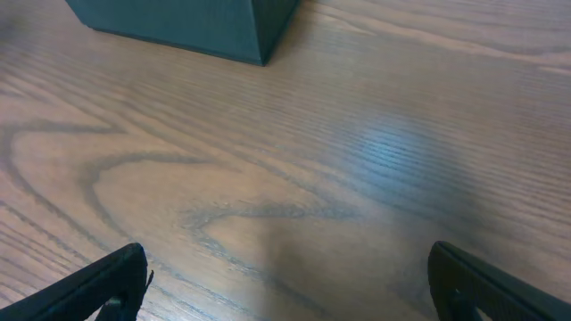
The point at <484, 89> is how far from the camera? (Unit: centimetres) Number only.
23.7
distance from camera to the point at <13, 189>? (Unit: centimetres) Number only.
21.6
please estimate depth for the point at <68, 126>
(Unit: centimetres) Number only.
24.3
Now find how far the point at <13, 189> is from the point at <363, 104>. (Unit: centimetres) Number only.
27.7
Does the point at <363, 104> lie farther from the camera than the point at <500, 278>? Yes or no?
Yes.
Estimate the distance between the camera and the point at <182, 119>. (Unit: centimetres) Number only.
23.9
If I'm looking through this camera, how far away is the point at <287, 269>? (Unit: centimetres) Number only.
17.7
